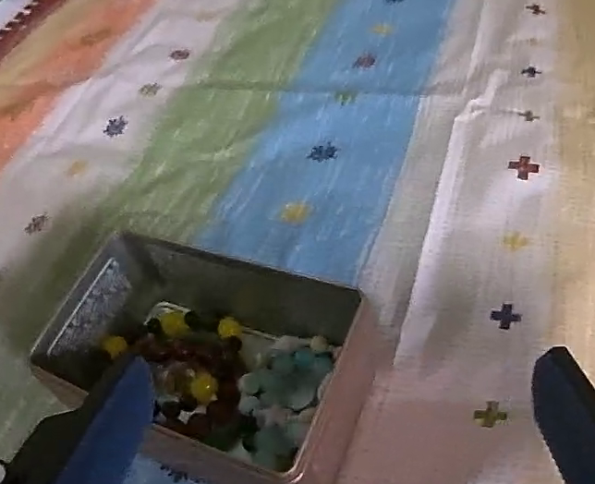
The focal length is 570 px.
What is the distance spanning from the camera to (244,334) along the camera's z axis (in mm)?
309

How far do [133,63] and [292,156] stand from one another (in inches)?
9.22

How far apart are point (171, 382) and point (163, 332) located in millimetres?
37

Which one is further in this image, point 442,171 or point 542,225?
point 442,171

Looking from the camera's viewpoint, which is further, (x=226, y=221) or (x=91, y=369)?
(x=226, y=221)

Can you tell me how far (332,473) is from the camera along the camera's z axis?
0.789 feet

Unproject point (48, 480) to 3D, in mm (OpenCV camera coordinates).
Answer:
(-41, 38, 80)

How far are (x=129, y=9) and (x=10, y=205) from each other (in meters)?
0.31

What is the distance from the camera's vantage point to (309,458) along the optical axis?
206 mm

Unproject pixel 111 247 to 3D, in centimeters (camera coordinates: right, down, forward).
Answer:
(-9.8, 0.3, 28.8)

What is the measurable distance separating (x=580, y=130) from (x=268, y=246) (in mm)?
233

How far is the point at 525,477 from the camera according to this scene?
22.7 cm

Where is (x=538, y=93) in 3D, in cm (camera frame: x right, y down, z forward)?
(18.3, -11.3, 39.7)

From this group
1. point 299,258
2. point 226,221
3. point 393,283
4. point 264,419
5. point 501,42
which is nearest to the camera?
point 264,419

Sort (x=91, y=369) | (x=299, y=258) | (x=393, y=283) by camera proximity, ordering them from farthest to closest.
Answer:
1. (x=299, y=258)
2. (x=393, y=283)
3. (x=91, y=369)

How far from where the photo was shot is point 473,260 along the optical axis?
0.32m

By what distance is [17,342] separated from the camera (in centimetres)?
32.6

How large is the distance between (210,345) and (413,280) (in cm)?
11.9

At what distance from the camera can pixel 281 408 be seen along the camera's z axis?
0.881 ft

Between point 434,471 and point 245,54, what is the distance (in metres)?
0.40

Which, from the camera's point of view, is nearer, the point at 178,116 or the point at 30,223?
the point at 30,223

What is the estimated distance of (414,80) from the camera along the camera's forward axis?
433 mm

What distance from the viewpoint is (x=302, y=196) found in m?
0.38
